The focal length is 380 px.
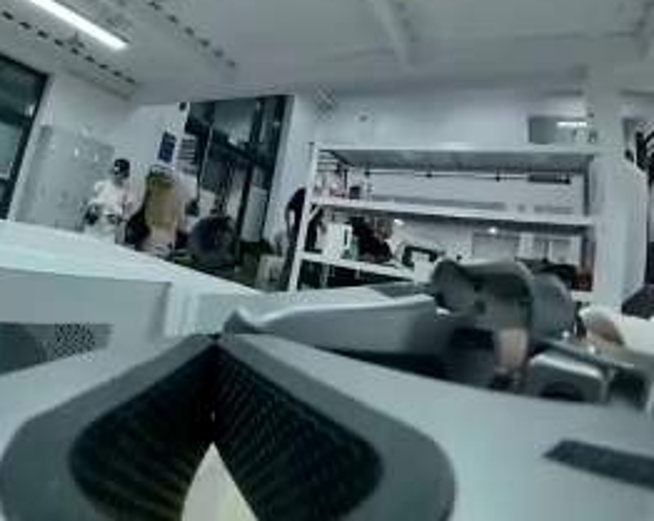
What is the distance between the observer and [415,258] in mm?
2817

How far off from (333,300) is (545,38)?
12.210 feet

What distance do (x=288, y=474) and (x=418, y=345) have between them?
0.08 m

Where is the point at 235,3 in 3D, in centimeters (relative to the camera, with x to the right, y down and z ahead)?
(-65.5, -208.0, 253.5)

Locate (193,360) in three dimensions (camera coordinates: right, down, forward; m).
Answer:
(-0.034, 0.028, 0.098)

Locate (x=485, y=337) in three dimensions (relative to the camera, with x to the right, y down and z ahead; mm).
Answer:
(66, 33, 164)

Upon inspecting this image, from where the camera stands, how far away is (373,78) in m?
3.37

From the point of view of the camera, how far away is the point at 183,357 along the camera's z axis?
96 millimetres

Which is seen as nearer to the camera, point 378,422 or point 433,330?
point 378,422

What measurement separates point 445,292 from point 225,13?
11.087ft

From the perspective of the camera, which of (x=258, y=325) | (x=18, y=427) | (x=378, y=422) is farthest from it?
(x=258, y=325)

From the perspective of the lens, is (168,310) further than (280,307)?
Yes

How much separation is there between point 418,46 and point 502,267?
11.585 ft

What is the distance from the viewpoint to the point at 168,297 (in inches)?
10.73

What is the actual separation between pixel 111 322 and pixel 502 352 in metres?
0.23

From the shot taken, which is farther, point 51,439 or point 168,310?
point 168,310

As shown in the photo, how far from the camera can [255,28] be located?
9.591ft

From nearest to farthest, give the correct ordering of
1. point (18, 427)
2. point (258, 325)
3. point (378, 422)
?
point (18, 427) → point (378, 422) → point (258, 325)

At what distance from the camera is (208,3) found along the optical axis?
2.53 meters

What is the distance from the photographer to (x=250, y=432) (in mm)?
99

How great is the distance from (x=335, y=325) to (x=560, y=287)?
9.9 cm

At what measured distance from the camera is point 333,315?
13.7 cm

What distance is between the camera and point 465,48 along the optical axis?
302.3 centimetres
